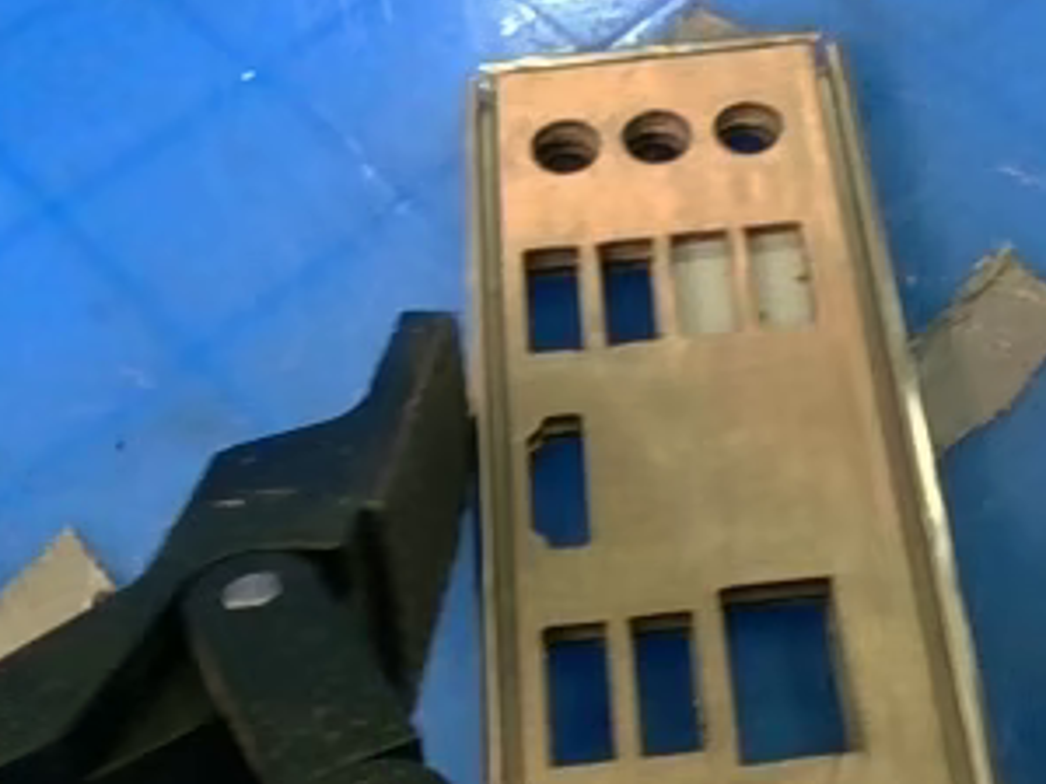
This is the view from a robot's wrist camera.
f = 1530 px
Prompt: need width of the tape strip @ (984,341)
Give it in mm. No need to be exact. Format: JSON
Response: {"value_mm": 12}

